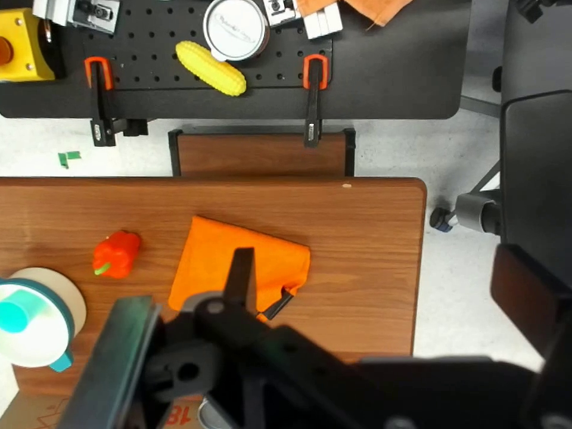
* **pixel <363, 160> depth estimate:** 126.0 centimetres.
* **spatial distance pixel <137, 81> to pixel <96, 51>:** 5.9 centimetres.
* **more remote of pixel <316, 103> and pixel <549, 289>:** Pixel <316, 103>.
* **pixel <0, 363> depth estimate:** 162.3 centimetres.
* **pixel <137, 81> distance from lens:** 54.4 centimetres.
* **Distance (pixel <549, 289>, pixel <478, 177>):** 121.5 centimetres.
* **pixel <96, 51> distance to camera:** 53.8 centimetres.
